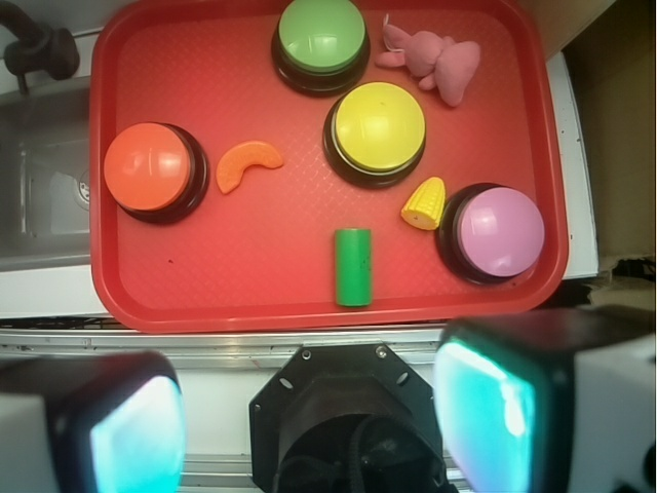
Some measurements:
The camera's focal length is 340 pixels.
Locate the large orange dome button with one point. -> x=152, y=171
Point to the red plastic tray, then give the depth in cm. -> x=124, y=298, 28.5 centimeters
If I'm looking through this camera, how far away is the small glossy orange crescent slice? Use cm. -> 29.1 centimeters
